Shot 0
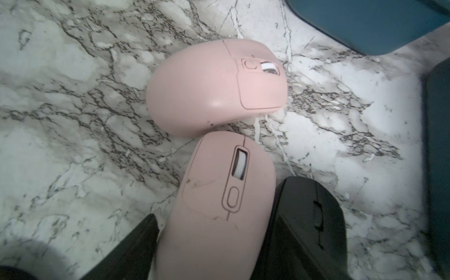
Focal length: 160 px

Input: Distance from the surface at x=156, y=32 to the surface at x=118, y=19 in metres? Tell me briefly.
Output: It's about 0.033 m.
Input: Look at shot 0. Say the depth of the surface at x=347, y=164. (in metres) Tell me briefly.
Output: 0.141 m from the camera.
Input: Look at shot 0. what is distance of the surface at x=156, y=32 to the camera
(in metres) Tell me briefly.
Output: Around 0.141 m.
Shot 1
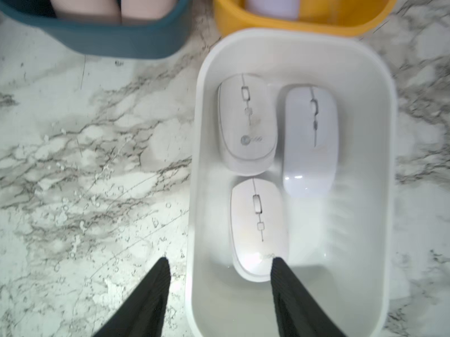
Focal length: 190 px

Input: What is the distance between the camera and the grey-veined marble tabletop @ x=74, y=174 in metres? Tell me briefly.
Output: About 0.201 m.
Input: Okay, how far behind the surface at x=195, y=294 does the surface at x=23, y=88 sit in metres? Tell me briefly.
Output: Close to 0.043 m.
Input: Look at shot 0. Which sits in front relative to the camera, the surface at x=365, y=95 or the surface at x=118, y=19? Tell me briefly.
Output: The surface at x=118, y=19 sits closer.
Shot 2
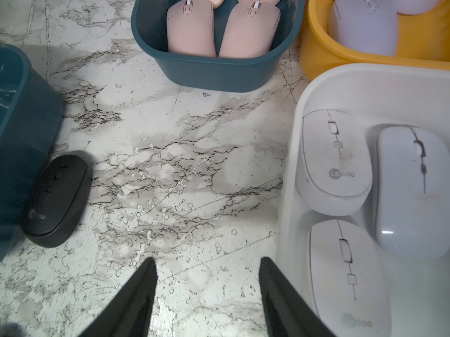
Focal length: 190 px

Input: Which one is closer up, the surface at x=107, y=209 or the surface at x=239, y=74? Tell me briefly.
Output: The surface at x=239, y=74 is closest.
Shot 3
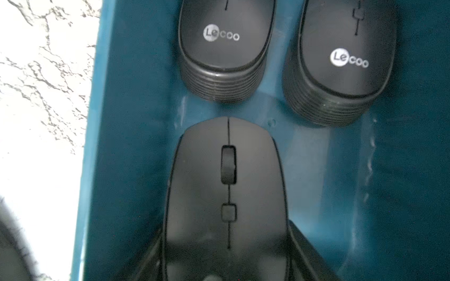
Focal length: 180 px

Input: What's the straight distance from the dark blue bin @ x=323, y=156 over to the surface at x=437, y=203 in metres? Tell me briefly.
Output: They're about 0.056 m apart.
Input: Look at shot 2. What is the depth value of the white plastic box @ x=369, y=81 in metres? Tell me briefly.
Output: Its depth is about 0.168 m.
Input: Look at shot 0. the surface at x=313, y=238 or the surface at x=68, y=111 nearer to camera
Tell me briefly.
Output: Should be the surface at x=313, y=238.
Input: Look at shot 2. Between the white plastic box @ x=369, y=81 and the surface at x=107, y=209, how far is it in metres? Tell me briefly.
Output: Approximately 0.286 m.
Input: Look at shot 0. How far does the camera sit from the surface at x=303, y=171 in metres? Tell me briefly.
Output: About 0.132 m from the camera.
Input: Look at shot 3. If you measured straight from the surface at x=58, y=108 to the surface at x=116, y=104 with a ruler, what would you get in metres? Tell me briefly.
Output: Approximately 0.108 m.
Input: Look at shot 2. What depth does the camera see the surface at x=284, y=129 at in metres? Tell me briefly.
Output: Estimated at 0.221 m.
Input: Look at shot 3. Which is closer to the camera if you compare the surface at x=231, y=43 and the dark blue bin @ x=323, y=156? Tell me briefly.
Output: Looks like the surface at x=231, y=43.
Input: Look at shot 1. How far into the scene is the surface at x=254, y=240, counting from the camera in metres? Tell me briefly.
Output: Maybe 0.186 m.
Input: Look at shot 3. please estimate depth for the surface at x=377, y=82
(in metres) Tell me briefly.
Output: Maybe 0.097 m.
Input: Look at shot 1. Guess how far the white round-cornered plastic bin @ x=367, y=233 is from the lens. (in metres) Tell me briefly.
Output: Its depth is about 0.184 m.
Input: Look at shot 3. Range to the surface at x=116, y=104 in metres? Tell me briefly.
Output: 0.072 m from the camera.
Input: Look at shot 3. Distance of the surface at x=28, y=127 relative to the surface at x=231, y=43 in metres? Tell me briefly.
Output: roughly 0.166 m
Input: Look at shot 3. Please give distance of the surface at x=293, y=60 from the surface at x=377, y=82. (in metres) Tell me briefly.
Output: I get 0.047 m.
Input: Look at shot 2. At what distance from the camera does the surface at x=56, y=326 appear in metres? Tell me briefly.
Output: 0.189 m, roughly.
